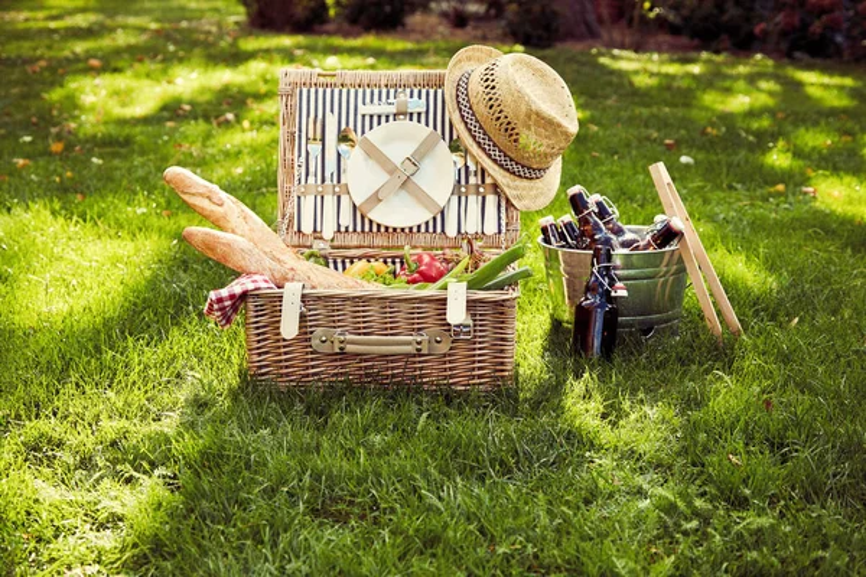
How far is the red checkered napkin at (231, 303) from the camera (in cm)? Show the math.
Edge pixels: (208, 318), (262, 275)
Actual size ≈ 19.7 cm
Size in the image = √((262 − 208)² + (318 − 275)²) = 69 px
Focal length ≈ 940 px
Depth = focal length × actual size ÷ size in the image = 940 × 19.7 ÷ 69 = 268.4 cm
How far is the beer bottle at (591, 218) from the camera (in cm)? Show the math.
Edge pixels: (574, 185), (613, 249)
Actual size ≈ 24.4 cm
Size in the image = √((613 − 574)² + (249 − 185)²) = 75 px
Depth = focal length × actual size ÷ size in the image = 940 × 24.4 ÷ 75 = 305.8 cm
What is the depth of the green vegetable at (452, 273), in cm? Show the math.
Edge pixels: (434, 289), (470, 259)
Actual size ≈ 14.8 cm
Size in the image = √((470 − 434)² + (289 − 259)²) = 47 px
Depth = focal length × actual size ÷ size in the image = 940 × 14.8 ÷ 47 = 296.0 cm
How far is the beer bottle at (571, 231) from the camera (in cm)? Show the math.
Edge pixels: (564, 215), (579, 249)
Actual size ≈ 12.7 cm
Size in the image = √((579 − 564)² + (249 − 215)²) = 37 px
Depth = focal length × actual size ÷ size in the image = 940 × 12.7 ÷ 37 = 322.6 cm
